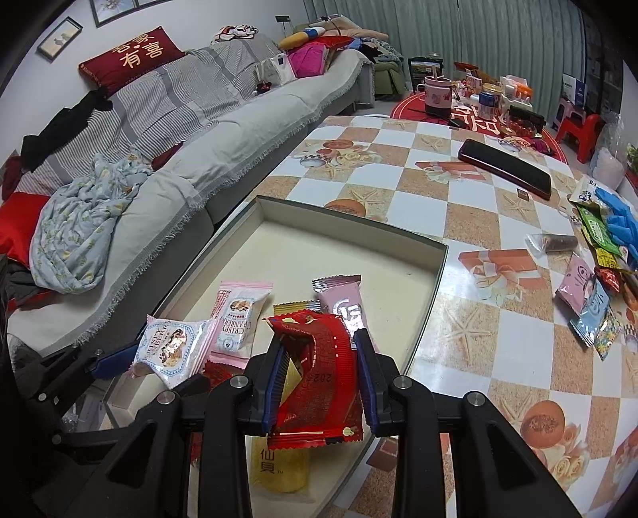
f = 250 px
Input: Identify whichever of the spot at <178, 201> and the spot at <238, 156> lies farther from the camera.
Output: The spot at <238, 156>
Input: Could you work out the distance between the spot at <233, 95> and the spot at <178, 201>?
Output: 42 inches
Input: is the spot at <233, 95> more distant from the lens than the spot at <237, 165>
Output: Yes
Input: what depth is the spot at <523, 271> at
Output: 7 inches
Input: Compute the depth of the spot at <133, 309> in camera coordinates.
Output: 26 inches
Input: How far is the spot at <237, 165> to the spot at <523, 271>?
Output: 39 inches
